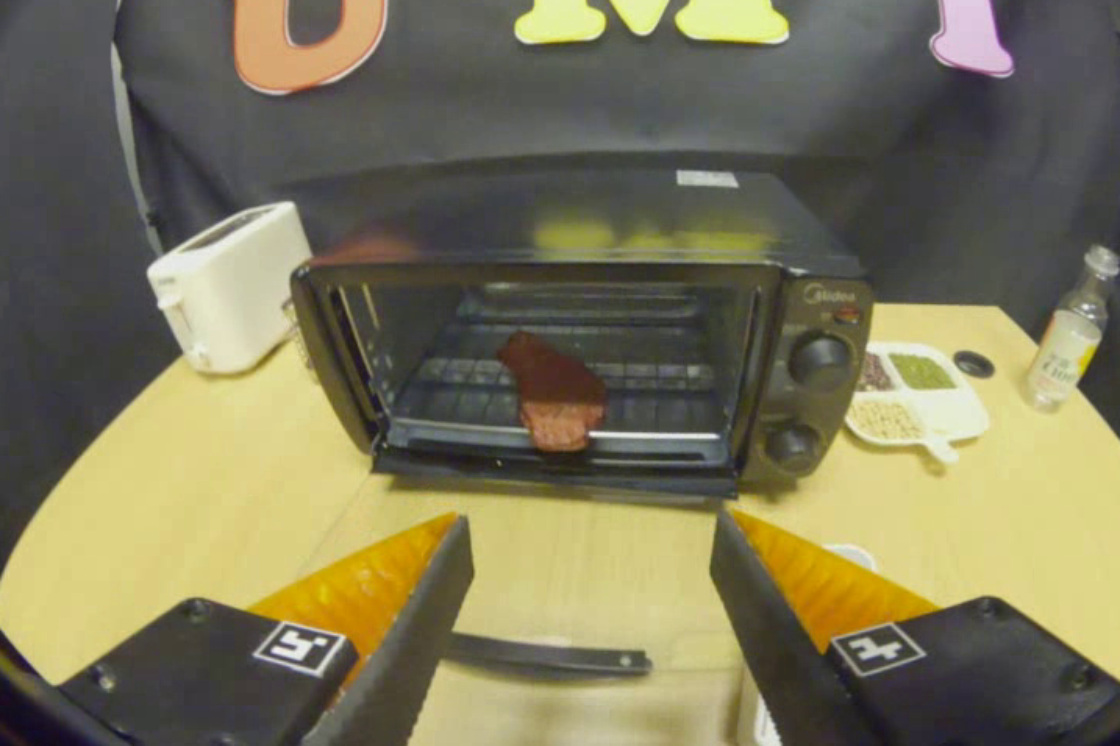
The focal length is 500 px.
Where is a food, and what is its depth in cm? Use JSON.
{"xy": [560, 390], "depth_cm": 34.5}
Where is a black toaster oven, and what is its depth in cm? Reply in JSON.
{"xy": [670, 269], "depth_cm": 24.7}
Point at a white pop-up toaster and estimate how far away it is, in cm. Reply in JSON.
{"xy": [219, 281], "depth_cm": 41.9}
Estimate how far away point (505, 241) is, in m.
0.281
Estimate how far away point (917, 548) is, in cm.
26.7
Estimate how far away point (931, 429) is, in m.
0.359
